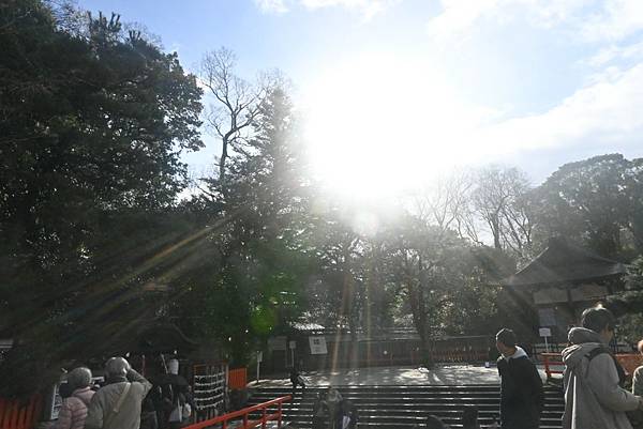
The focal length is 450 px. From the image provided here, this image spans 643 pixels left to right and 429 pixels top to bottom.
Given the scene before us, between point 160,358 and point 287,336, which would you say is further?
point 287,336

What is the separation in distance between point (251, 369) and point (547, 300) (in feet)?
50.3

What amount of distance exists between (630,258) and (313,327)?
2019cm

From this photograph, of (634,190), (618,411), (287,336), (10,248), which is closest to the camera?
(618,411)

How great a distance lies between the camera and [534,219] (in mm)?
35406

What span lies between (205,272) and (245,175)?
8043mm

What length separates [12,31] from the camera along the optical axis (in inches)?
408

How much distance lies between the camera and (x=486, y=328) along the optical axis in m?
26.7

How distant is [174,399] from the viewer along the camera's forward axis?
9.73 m

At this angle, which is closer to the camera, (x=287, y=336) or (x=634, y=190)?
(x=287, y=336)

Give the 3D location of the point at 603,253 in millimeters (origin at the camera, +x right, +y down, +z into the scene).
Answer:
(19626, 2681, 31141)

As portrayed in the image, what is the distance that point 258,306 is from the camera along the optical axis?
20016 millimetres

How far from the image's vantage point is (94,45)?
1325 cm

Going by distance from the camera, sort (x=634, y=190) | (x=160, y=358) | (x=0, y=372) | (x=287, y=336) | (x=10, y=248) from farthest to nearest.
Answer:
(x=634, y=190), (x=287, y=336), (x=160, y=358), (x=10, y=248), (x=0, y=372)

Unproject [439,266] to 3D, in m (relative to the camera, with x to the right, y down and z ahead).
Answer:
(6.10, 2.71, 23.09)

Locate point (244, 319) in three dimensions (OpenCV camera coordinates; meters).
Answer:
(-3.26, 4.47, 19.06)

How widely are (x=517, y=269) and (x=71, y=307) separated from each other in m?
27.4

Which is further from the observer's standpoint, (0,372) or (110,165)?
(110,165)

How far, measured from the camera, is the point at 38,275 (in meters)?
10.4

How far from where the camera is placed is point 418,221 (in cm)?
2306

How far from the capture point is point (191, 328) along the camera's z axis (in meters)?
18.0

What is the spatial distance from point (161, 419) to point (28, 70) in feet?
29.1

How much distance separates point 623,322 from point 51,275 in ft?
55.5
